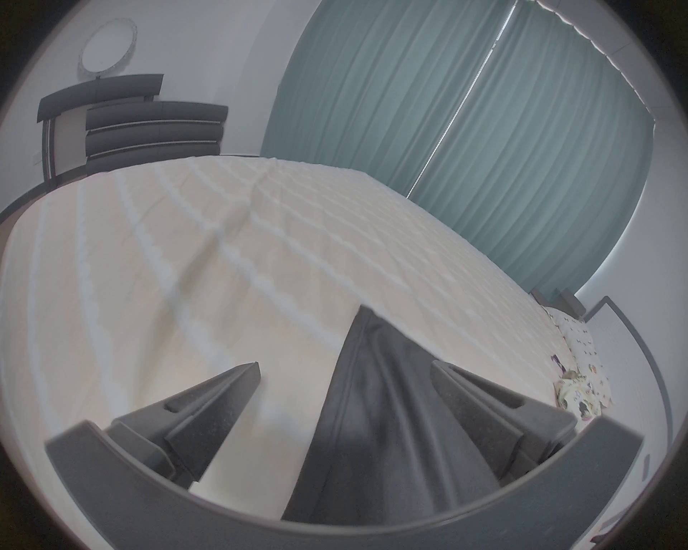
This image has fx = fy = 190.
Q: How far is the surface at 252,265 from where the picture was taken? No need to be exact. Write numbers in words.
A: One hundred eighty-one millimetres
Q: Answer this for the image: the surface at 469,225 closer to the camera than the surface at 420,367? (yes/no)
A: No
Q: Quick one: the surface at 367,388 or the surface at 463,122, which is farther out from the camera?
A: The surface at 463,122
Q: Need to know the nearer one: the surface at 310,308 or the surface at 209,294.
A: The surface at 209,294
Q: I want to know how far the surface at 209,294 is from the surface at 463,122. No need to be exact. Write numbers in words.
A: One thousand six hundred nineteen millimetres
Q: What's the 3D distance the surface at 367,388 to the surface at 310,308? No need to be exact. Write numbers in words.
A: Eighty-seven millimetres
